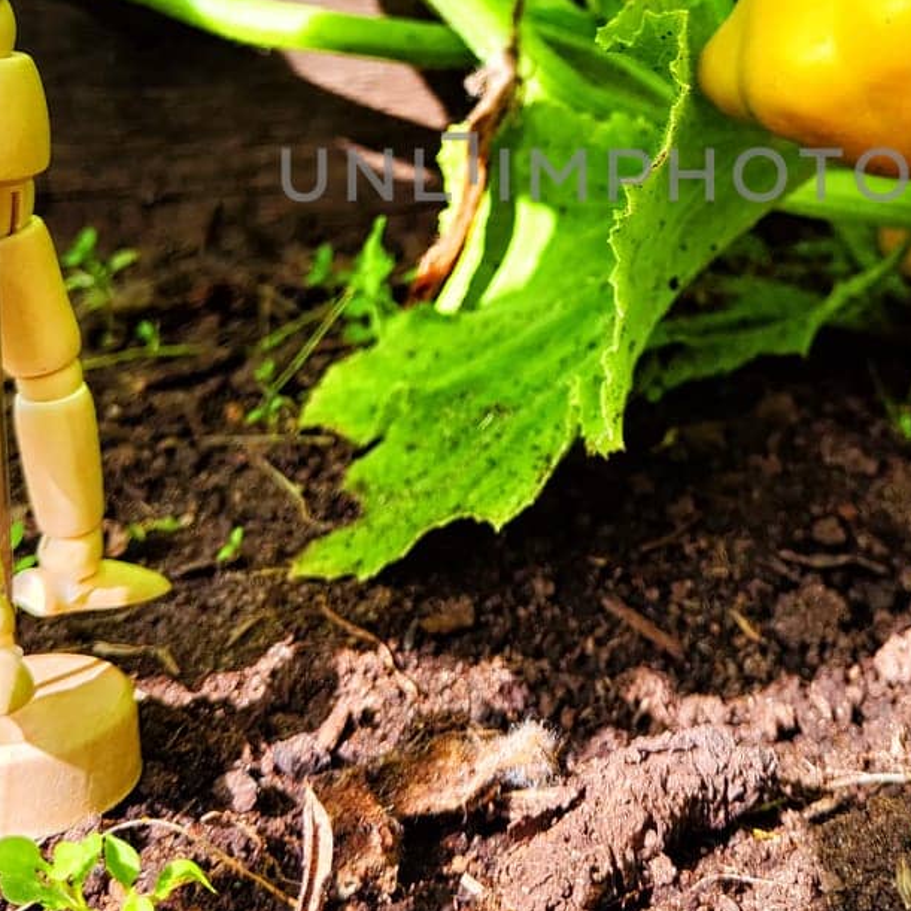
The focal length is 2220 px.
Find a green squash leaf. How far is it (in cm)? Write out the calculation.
Position in the image: (538, 301)
Endpoints: (352, 573), (691, 15)
Apparent span = √((691 - 352)² + (573 - 15)²) = 653 px
True span ≈ 12.9 cm
Depth = focal length · true span / apparent span = 2220 · 12.9 / 653 = 43.9 cm
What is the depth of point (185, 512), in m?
0.450
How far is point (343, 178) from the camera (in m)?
0.584
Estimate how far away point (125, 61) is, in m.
0.578
